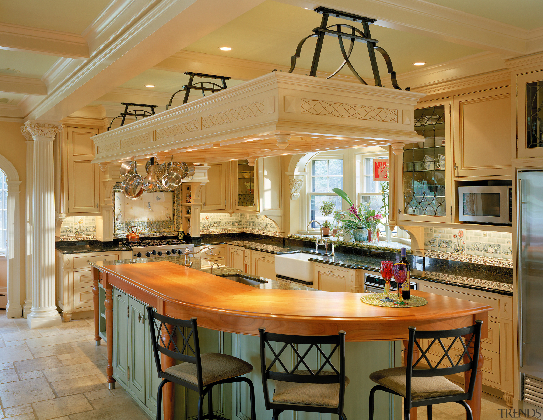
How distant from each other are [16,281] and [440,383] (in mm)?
6199

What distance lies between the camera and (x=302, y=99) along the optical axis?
2.20 metres

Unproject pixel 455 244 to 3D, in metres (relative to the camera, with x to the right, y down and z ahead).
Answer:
(1.90, 0.36, 4.71)

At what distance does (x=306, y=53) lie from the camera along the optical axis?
3830 millimetres

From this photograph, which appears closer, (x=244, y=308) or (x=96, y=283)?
(x=244, y=308)

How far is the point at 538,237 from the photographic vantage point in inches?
135

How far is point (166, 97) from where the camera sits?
5.57 metres

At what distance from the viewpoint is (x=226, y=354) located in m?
3.20

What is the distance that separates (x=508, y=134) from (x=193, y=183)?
491cm

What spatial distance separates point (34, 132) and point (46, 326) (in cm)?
256

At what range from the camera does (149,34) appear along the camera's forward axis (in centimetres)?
260

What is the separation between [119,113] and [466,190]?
4632 millimetres

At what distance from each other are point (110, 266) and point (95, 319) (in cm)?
112

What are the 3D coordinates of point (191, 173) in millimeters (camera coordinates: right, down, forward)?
(-932, -421, 5277)

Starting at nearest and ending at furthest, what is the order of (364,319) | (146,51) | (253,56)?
(364,319) → (146,51) → (253,56)

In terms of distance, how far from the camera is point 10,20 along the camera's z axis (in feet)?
10.2

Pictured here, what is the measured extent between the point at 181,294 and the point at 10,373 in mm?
2554

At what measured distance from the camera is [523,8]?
2.88m

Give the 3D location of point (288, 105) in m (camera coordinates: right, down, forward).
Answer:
(0.08, -0.50, 2.16)

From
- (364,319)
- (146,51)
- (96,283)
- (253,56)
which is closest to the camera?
(364,319)

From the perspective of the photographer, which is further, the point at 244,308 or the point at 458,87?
the point at 458,87

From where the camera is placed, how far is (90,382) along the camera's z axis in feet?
14.1

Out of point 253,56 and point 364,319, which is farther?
point 253,56
